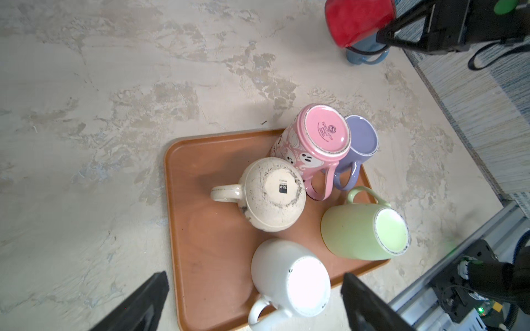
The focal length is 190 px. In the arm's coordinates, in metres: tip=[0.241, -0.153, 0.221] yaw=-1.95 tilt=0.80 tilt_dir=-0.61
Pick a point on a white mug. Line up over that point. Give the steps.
White mug: at (267, 194)
Where the gripper would land: (221, 237)
Offset right in the image ≈ 0.048 m
Offset up in the image ≈ 0.052 m
Image right, in the arm's axes = (cos(yaw), sin(yaw)) = (cos(-1.95), sin(-1.95)) = (-0.370, -0.929)
Image up, in the arm's axes = (-sin(yaw), cos(yaw)) = (0.929, -0.370)
Move = offset right × image right + offset up × image up = 0.048 × (-0.370, -0.929) + 0.052 × (0.929, -0.370) = (0.031, -0.064) m
Target = tip + move = (0.241, -0.153) + (0.031, -0.064) = (0.272, -0.217) m
Distance to move = √(0.031² + (-0.064)²) = 0.071 m
Already lined up (within 0.02 m)? 0.071 ≥ 0.02, so no
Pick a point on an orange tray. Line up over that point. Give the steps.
Orange tray: at (216, 240)
Where the gripper would land: (221, 237)
Offset right in the image ≈ -0.008 m
Offset up in the image ≈ -0.004 m
Image right, in the arm's axes = (cos(yaw), sin(yaw)) = (cos(-1.95), sin(-1.95)) = (-0.370, -0.929)
Image up, in the arm's axes = (-sin(yaw), cos(yaw)) = (0.929, -0.370)
Move = offset right × image right + offset up × image up = -0.008 × (-0.370, -0.929) + (-0.004) × (0.929, -0.370) = (-0.001, 0.009) m
Target = tip + move = (0.241, -0.153) + (-0.001, 0.009) = (0.240, -0.144) m
Distance to move = √((-0.001)² + 0.009²) = 0.009 m
Already lined up (within 0.02 m)? 0.009 < 0.02, so yes
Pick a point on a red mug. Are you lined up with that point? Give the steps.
Red mug: at (356, 18)
Where the gripper would land: (221, 237)
Offset right in the image ≈ 0.181 m
Offset up in the image ≈ 0.298 m
Image right, in the arm's axes = (cos(yaw), sin(yaw)) = (cos(-1.95), sin(-1.95)) = (-0.370, -0.929)
Image up, in the arm's axes = (-sin(yaw), cos(yaw)) = (0.929, -0.370)
Move = offset right × image right + offset up × image up = 0.181 × (-0.370, -0.929) + 0.298 × (0.929, -0.370) = (0.210, -0.278) m
Target = tip + move = (0.241, -0.153) + (0.210, -0.278) = (0.451, -0.431) m
Distance to move = √(0.210² + (-0.278)²) = 0.348 m
Lined up (within 0.02 m)? 0.348 ≥ 0.02, so no
